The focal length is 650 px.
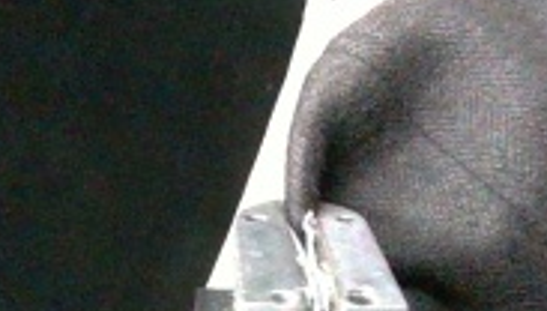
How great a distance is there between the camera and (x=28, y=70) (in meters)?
1.142

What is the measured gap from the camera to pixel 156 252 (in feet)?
4.334

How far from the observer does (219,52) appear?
1417 millimetres

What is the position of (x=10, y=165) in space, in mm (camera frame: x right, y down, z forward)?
(-465, 19, 1122)

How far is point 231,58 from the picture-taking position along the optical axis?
1437 millimetres

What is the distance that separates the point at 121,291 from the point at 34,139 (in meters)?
0.347

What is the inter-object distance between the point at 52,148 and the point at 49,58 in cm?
16.1

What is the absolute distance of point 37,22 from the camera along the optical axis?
115.2cm

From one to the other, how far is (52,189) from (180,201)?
28.1cm

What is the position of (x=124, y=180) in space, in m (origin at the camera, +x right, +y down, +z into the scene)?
(-0.296, 0.051, 1.267)

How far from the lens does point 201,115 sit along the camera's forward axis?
1.386 meters

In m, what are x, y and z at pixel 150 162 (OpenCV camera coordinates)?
(-0.250, 0.017, 1.307)

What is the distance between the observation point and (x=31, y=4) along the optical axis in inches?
45.01

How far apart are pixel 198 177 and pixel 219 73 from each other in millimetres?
231

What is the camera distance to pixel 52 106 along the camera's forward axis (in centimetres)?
117.2

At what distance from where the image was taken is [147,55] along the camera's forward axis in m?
1.301
